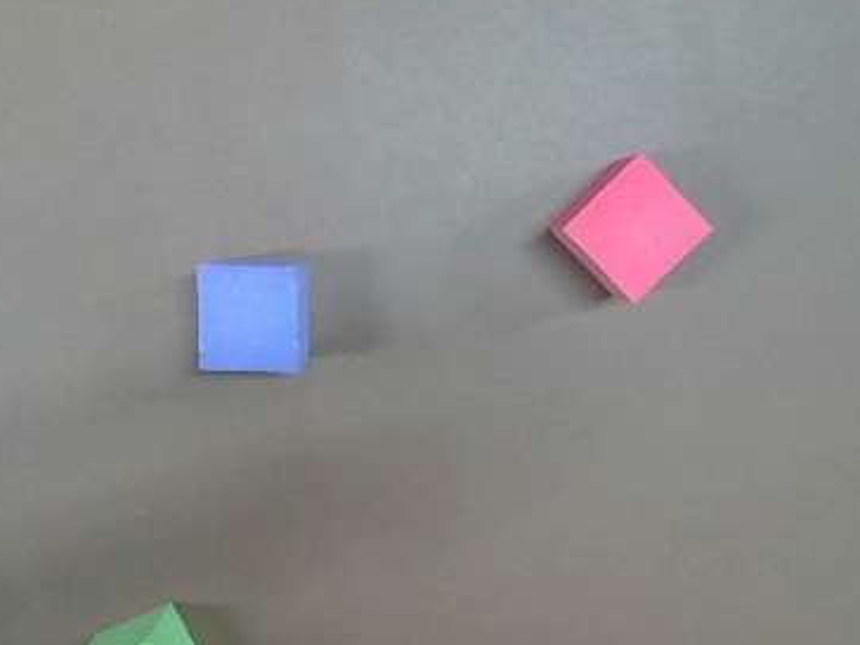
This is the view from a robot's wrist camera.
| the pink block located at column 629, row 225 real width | 2.5 inches |
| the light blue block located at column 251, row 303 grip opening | 2.5 inches |
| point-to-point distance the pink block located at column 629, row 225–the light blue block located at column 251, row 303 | 8.6 inches |
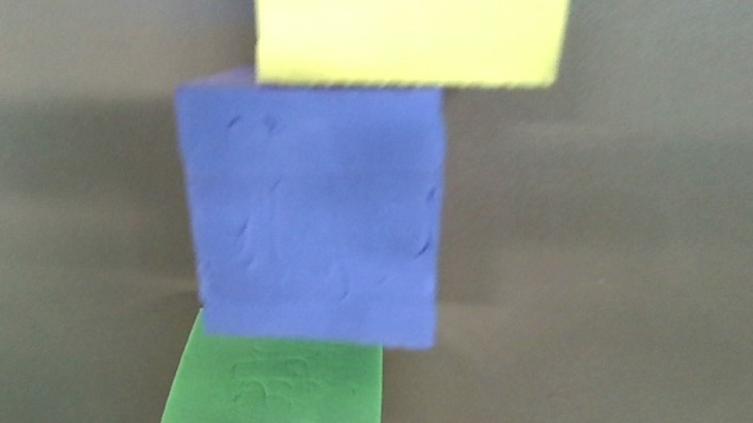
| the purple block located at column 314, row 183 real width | 2.2 inches |
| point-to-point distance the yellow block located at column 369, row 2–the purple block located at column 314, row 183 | 1.5 inches |
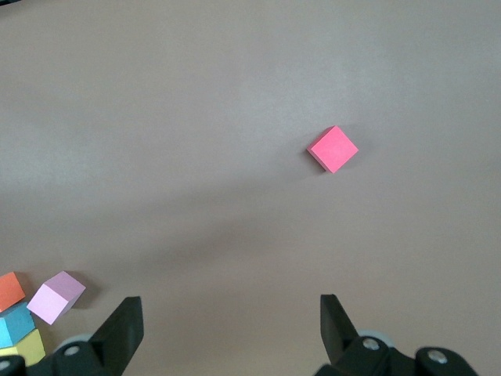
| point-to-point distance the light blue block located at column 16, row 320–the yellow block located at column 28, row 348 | 2.6 inches |
